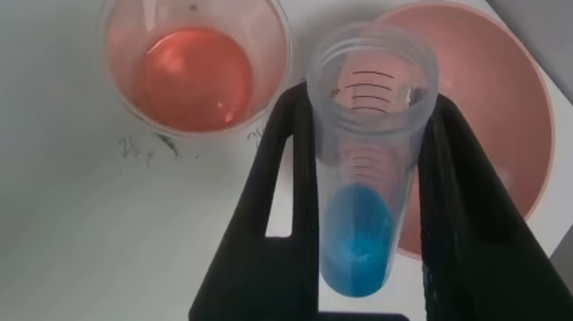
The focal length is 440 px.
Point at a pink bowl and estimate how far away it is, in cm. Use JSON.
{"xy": [491, 82], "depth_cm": 29.6}
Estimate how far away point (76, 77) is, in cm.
26.1
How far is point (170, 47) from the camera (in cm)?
27.7
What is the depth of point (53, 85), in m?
0.26
